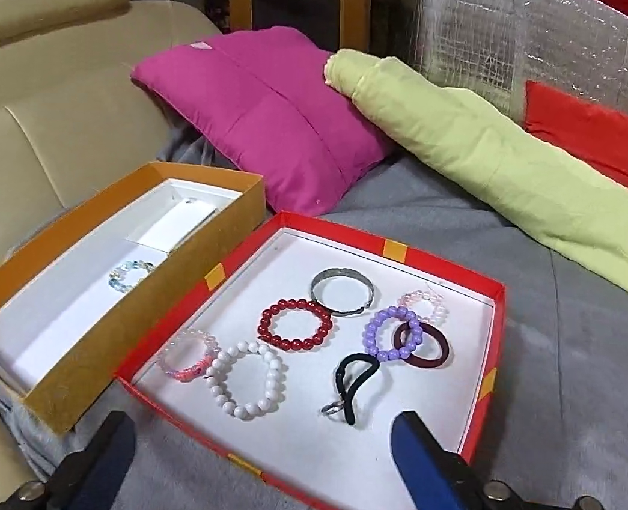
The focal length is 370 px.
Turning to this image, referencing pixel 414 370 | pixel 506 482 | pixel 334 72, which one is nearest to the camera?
pixel 506 482

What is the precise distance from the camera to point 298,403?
0.26 metres

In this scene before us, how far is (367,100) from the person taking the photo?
1.673 feet

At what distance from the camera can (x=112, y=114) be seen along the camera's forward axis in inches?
19.64

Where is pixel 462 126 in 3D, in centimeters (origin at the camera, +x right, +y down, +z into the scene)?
(22.0, -19.4, 49.2)

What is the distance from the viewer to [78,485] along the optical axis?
2.23 inches

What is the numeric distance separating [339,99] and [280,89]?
0.09 meters

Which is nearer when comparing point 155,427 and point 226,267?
point 155,427

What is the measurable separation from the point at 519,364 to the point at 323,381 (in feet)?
0.64

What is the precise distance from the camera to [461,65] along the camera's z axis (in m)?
0.94

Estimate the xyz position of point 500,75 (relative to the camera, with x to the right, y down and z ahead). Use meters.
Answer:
(0.555, -0.542, 0.895)

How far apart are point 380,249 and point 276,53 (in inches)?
15.71

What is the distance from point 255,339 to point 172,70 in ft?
1.45

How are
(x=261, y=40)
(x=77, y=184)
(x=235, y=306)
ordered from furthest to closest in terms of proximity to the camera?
(x=261, y=40), (x=77, y=184), (x=235, y=306)

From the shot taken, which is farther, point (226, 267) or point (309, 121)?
point (309, 121)

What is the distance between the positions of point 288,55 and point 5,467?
686mm

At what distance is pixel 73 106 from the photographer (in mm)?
456

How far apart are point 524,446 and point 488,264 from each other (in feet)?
0.80

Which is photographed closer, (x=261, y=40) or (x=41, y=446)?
(x=41, y=446)

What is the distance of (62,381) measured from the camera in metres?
0.22

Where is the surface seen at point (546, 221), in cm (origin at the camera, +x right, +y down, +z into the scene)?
(34.8, -6.4, 47.3)

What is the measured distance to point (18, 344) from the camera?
0.924ft

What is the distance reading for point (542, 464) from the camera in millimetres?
219
